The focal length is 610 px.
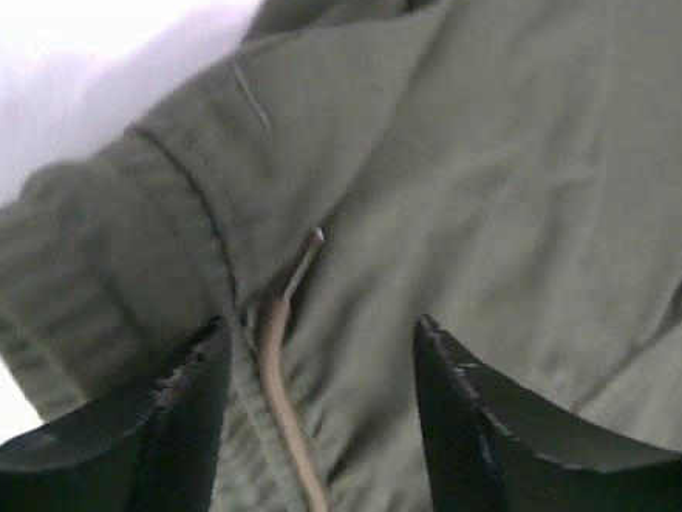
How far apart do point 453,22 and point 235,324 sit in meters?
0.119

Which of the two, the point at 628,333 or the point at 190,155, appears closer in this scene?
the point at 190,155

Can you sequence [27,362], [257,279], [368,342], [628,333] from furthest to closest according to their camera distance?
[628,333] → [368,342] → [257,279] → [27,362]

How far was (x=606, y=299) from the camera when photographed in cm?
27.4

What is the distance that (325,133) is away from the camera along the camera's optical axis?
6.15 inches

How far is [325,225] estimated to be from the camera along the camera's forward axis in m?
0.178

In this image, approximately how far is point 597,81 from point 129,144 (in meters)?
0.185

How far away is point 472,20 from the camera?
0.645ft

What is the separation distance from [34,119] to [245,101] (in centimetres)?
4.9

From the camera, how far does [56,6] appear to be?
0.135 meters

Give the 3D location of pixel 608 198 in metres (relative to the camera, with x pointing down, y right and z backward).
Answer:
(-0.025, 0.114, -0.260)

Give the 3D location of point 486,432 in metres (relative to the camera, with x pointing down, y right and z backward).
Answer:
(0.023, 0.019, -0.080)

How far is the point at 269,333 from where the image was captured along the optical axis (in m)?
0.169

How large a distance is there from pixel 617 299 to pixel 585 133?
0.085 metres

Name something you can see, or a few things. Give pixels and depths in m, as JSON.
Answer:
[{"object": "pale drawstring", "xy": [286, 410], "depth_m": 0.177}]

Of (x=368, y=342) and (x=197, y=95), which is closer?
(x=197, y=95)

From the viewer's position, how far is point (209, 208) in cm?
13.7

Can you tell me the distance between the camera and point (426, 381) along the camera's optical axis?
125 mm
